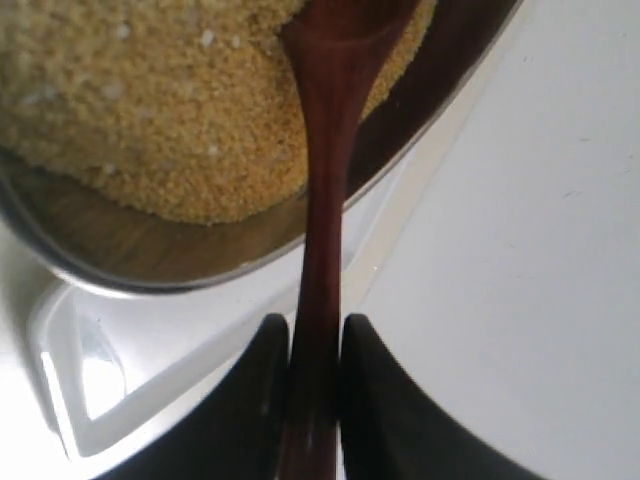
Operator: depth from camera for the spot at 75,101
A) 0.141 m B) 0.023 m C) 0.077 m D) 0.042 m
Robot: C)
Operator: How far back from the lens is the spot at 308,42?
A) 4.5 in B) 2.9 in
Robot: A)
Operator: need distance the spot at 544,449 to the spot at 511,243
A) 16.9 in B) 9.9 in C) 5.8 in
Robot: B)
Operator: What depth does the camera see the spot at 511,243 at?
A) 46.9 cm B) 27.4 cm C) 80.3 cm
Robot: A)
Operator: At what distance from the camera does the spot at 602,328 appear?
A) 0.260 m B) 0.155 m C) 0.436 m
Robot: C)
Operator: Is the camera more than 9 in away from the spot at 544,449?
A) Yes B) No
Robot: A)
